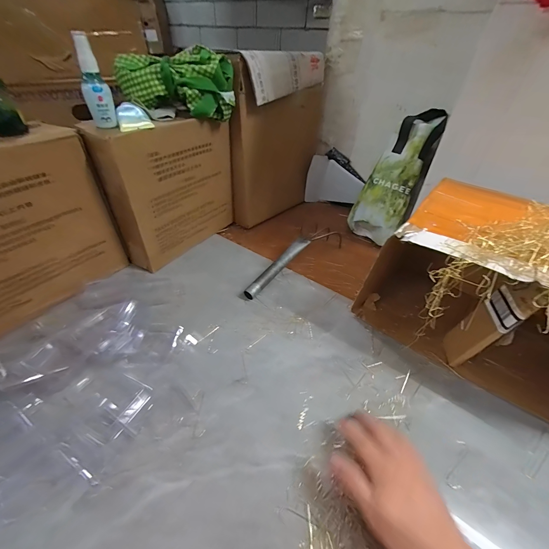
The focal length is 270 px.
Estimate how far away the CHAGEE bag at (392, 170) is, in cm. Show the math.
Edge pixels: (438, 109), (367, 238)
Actual size ≈ 36.1 cm
Apparent size = sqrt((438 - 367)^2 + (238 - 109)^2) = 147 px
Depth = focal length * actual size / apparent size = 270 * 36.1 / 147 = 66.3 cm
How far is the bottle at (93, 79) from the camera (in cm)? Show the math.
Edge pixels: (75, 30), (109, 129)
Actual size ≈ 16.1 cm
Apparent size = sqrt((109 - 75)^2 + (129 - 30)^2) = 105 px
Depth = focal length * actual size / apparent size = 270 * 16.1 / 105 = 41.4 cm
